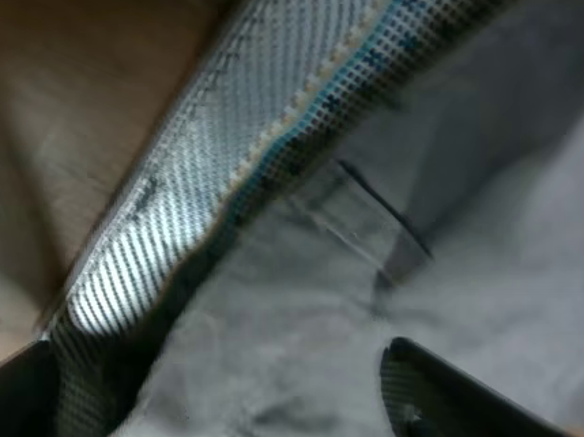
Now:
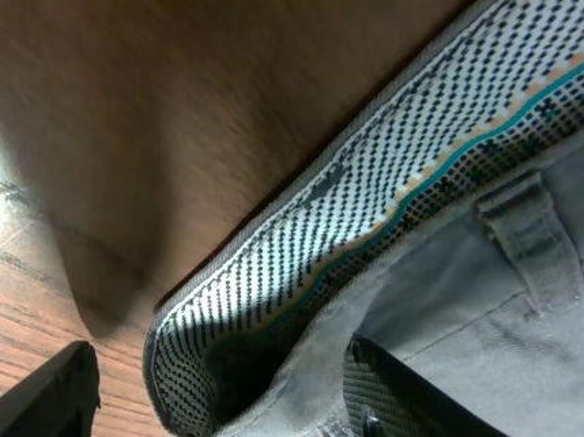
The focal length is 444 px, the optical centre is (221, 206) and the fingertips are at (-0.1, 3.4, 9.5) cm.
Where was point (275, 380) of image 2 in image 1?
[137, 399]
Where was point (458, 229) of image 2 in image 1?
[283, 227]
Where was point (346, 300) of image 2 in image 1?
[196, 310]
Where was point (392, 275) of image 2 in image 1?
[235, 280]
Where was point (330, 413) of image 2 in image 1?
[226, 420]
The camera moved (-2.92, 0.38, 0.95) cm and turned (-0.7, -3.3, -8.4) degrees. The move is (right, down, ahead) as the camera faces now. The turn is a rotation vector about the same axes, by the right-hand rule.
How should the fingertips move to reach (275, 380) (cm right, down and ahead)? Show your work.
In image 1: (137, 399)
Lens distortion: small
With the camera's turn undone = (137, 399) rotated by (0.7, 3.3, 8.4) degrees = (137, 378)
Shift in x = 137 - 275 = -138 px
Pixels from centre = 137 - 221 = -84 px
Depth = (focal length · move right - pixels from centre · move ahead) / shift = (444 · (-2.92) - (-84) · 0.95) / (-138) = (-1296.48 - (-79.8)) / (-138) = -1216.68 / (-138) = 8.8 cm
Right of the camera = (x - centre x) · depth / focal length = (275 - 221) · 8.8 / 444 = 1.1 cm
Down from the camera = (y - centre y) · depth / focal length = (380 - 206) · 8.8 / 444 = 3.4 cm
Offset = (right, down, depth) - fingertips = (1.1, 3.4, 8.8) - (-0.1, 3.4, 9.5) = (1.2, 0.0, -0.7) cm
Between the fingers? yes
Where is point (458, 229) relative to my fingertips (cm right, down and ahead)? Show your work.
In image 1: (283, 227)
Lens distortion: small
With the camera's turn undone = (283, 227) rotated by (0.7, 3.3, 8.4) degrees = (306, 233)
Shift in x = 306 - 458 = -152 px
Pixels from centre = 306 - 221 = 85 px
Depth = (focal length · move right - pixels from centre · move ahead) / shift = (444 · (-2.92) - 85 · 0.95) / (-152) = (-1296.48 - 80.75) / (-152) = -1377.23 / (-152) = 9.1 cm
Right of the camera = (x - centre x) · depth / focal length = (458 - 221) · 9.1 / 444 = 4.9 cm
Down from the camera = (y - centre y) · depth / focal length = (229 - 206) · 9.1 / 444 = 0.5 cm
Offset = (right, down, depth) - fingertips = (4.9, 0.5, 9.1) - (-0.1, 3.4, 9.5) = (5.0, -2.9, -0.4) cm
Between the fingers? no
